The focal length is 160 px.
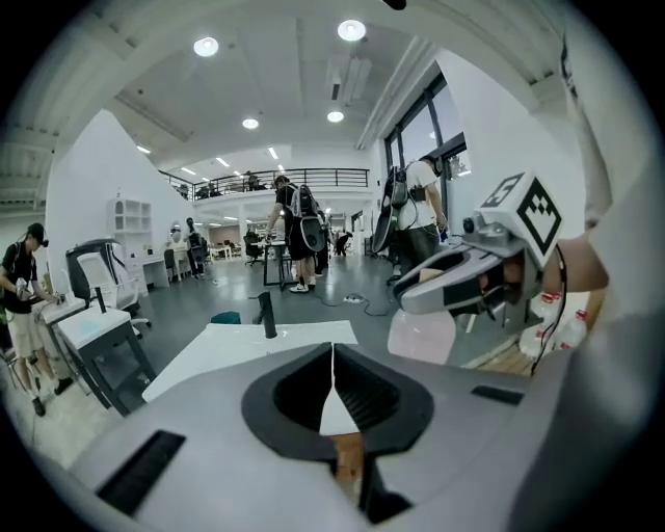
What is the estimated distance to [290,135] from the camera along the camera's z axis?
5117mm

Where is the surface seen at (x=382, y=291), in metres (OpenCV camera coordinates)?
(0.800, 0.403, 2.354)

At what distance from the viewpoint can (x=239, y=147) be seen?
5233 mm

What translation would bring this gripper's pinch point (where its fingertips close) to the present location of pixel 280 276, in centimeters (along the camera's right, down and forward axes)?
(-80.3, 12.3, 225.0)

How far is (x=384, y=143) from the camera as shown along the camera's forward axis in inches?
191.84

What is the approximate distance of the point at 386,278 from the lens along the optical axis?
3045mm

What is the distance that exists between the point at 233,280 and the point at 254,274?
53.0 centimetres

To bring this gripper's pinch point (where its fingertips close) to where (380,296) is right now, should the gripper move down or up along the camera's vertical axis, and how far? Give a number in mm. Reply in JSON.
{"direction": "down", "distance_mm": 391}

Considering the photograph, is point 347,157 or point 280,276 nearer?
point 280,276

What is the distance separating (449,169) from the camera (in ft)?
8.490

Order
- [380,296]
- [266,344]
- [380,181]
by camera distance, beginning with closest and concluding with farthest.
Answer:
[266,344], [380,296], [380,181]

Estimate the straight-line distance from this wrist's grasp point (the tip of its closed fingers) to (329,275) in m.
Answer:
3.255

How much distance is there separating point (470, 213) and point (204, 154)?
976.0 cm

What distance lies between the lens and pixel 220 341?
1.590 ft

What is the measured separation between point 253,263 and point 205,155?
231.65 inches

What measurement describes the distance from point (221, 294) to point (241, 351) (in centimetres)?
242.4

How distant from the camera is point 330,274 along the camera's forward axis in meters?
3.469

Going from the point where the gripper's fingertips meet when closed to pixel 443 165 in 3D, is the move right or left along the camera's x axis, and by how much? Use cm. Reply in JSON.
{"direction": "right", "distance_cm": 239.0}

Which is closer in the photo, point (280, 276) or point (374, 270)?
point (280, 276)

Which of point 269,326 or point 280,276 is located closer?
point 269,326

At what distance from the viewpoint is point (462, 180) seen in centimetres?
229.5

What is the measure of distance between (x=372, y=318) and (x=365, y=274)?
183.4 cm

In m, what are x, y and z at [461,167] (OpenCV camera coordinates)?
(2.558, -1.923, 2.250)

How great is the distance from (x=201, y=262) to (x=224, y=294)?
7.178ft

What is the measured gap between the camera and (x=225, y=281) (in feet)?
10.097

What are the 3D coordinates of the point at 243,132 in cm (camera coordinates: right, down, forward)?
(-346.8, -527.9, 460.9)

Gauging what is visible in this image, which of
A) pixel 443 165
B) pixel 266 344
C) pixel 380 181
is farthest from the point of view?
pixel 380 181
